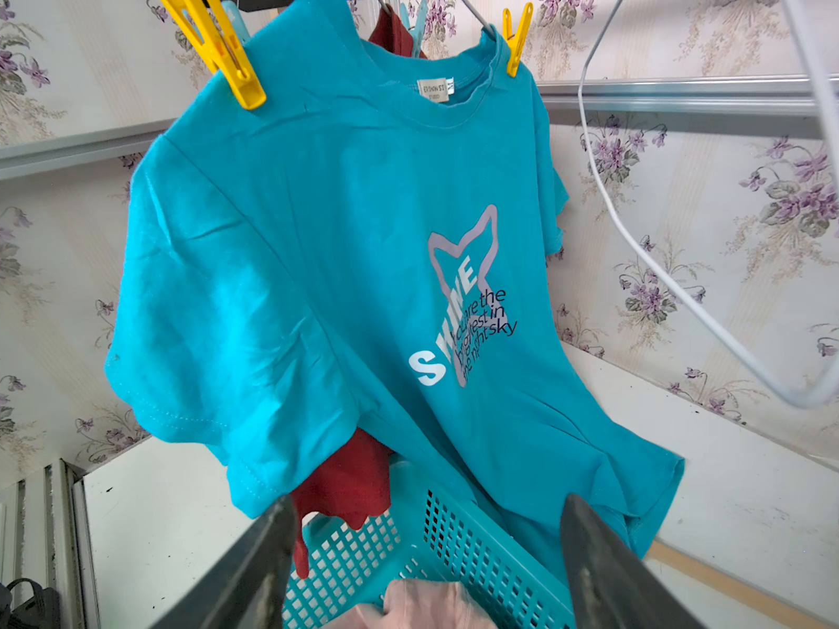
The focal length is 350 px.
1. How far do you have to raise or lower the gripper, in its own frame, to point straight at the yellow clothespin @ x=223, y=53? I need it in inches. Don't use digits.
Up four inches.
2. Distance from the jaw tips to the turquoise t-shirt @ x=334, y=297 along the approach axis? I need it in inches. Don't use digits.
Six inches.
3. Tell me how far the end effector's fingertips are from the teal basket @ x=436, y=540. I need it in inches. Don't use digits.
Thirteen inches.
